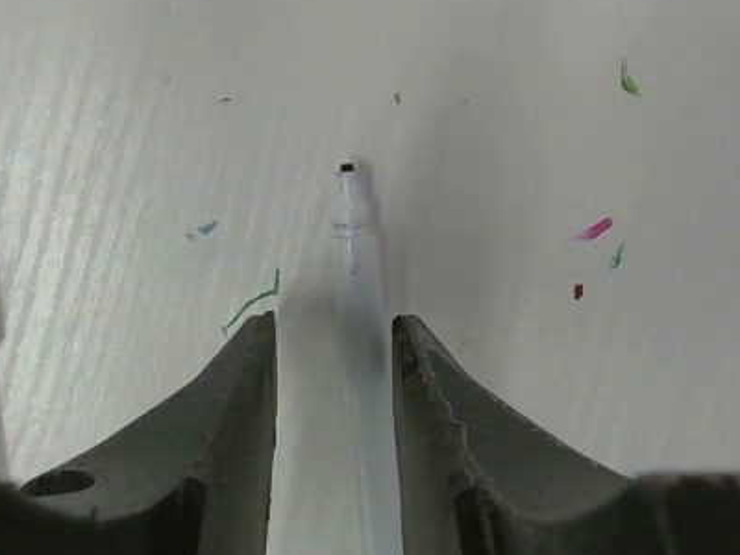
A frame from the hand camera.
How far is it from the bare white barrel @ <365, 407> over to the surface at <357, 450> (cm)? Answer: about 0.9 centimeters
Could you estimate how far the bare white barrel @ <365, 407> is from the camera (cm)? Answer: about 16.3 centimeters
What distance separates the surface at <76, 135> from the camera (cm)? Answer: about 15.3 centimeters
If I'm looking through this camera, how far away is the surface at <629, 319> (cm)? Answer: about 16.2 centimeters
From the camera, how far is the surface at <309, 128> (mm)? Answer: about 154 millimeters
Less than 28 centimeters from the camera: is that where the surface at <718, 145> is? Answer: yes
